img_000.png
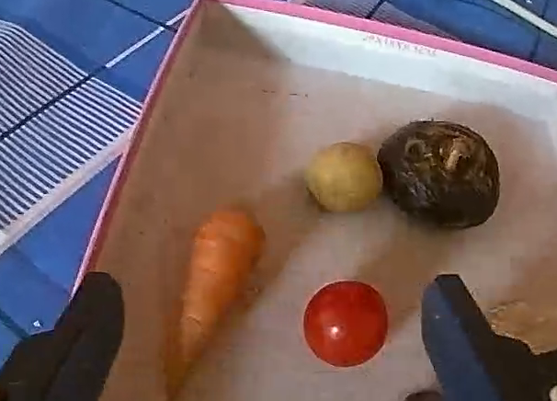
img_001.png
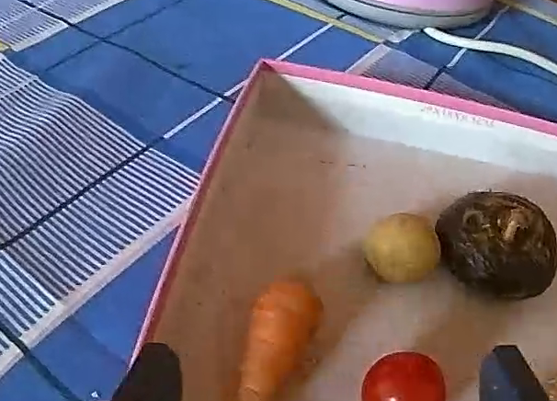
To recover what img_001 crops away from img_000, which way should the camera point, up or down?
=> down
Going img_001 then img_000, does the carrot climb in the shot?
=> yes
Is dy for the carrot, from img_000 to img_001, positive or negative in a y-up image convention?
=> negative
